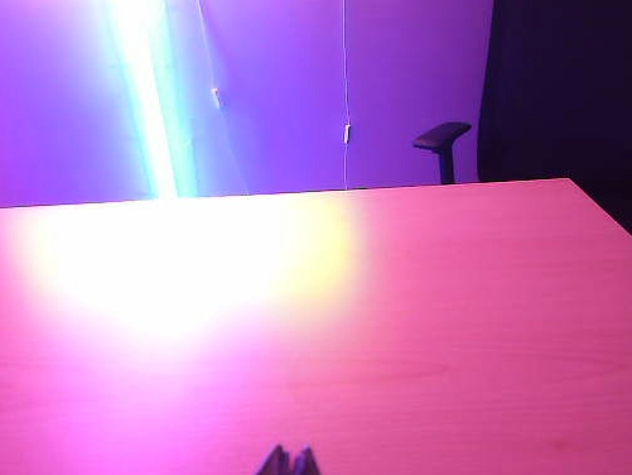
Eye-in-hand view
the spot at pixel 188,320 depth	476 mm
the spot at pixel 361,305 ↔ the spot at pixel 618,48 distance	1171 mm
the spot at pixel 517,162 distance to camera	1506 mm
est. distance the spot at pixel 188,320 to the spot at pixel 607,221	439 mm
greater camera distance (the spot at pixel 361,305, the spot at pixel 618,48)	The spot at pixel 618,48
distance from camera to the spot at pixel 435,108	1783 mm
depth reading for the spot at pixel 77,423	371 mm
